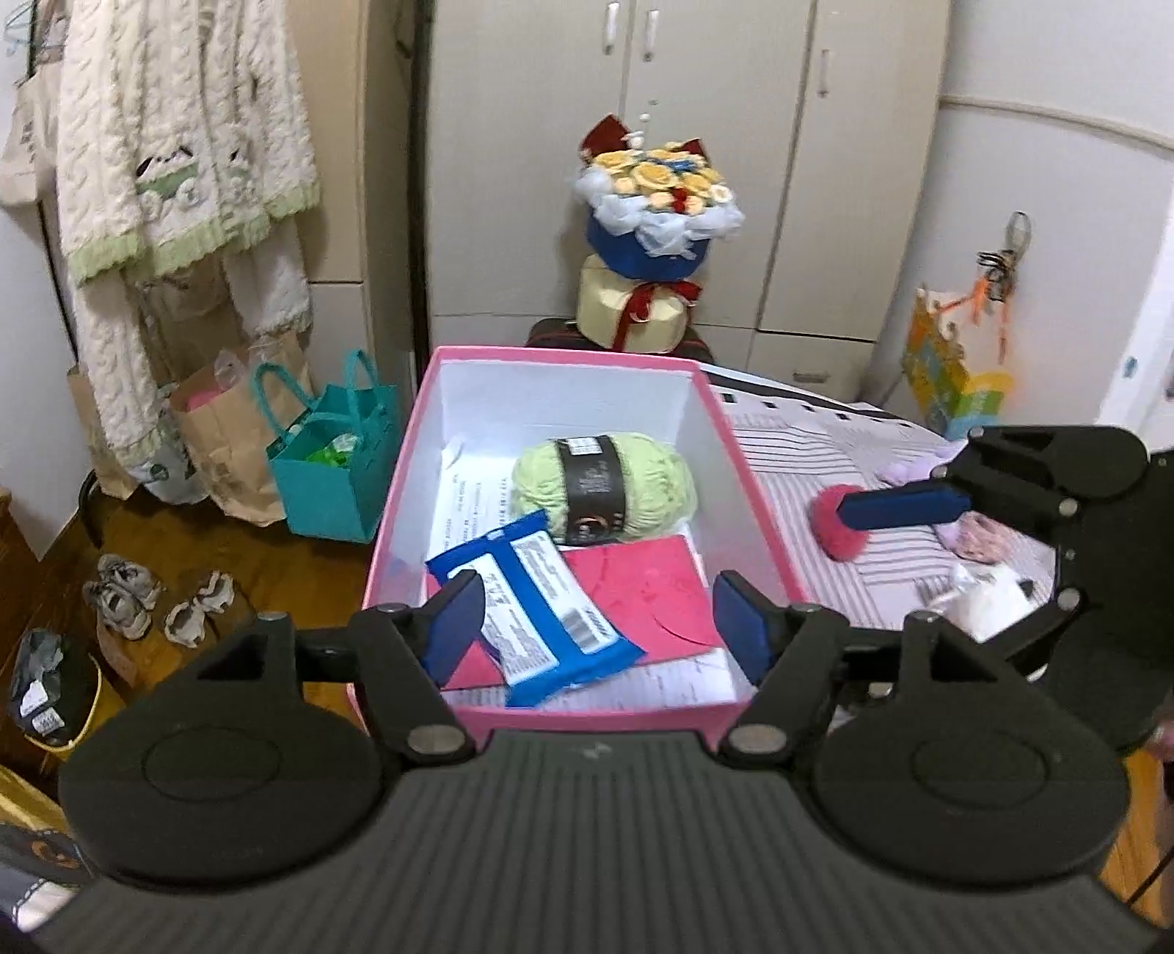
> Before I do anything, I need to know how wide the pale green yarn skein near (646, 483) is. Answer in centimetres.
7.5 centimetres
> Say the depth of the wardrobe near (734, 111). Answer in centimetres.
87.4 centimetres
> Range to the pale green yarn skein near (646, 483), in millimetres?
371 millimetres
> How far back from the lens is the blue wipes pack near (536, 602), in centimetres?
30.0 centimetres
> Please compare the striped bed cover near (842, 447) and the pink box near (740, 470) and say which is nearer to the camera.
The pink box
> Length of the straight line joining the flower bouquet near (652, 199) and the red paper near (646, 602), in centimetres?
60.5 centimetres
